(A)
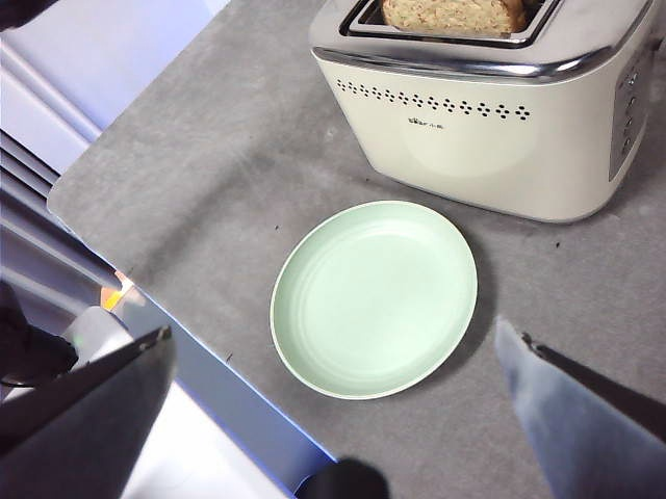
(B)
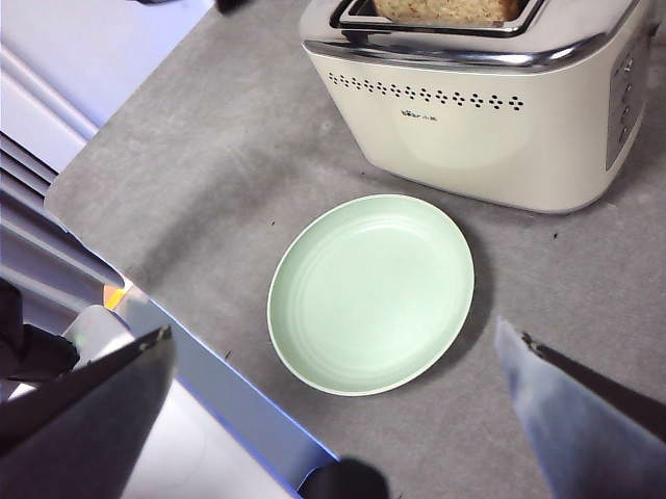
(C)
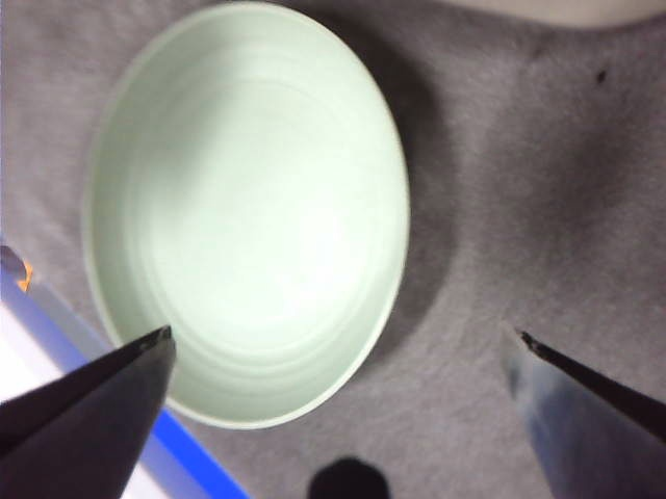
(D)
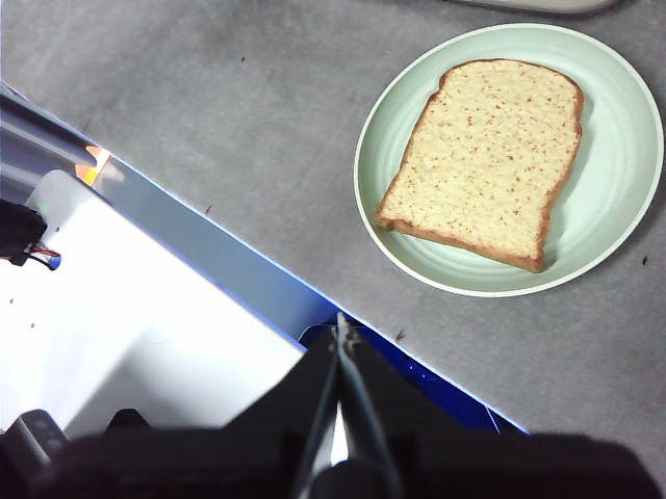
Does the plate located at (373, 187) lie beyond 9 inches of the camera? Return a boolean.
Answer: true
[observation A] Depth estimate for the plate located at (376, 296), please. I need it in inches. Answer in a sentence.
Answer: The distance from the camera to the plate located at (376, 296) is 17.5 inches.
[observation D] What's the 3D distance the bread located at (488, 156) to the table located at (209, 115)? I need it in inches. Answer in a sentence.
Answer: The straight-line distance between the bread located at (488, 156) and the table located at (209, 115) is 11.1 inches.
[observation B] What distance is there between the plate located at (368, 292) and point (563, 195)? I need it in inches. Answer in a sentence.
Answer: distance from the plate located at (368, 292) to point (563, 195) is roughly 7.3 inches
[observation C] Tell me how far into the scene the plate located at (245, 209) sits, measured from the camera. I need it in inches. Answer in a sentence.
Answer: From the lens, the plate located at (245, 209) is about 9.5 inches away.
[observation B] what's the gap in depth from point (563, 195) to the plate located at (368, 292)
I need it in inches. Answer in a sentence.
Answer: The difference in camera distance, the plate located at (368, 292) minus point (563, 195), is 2.9 inches.
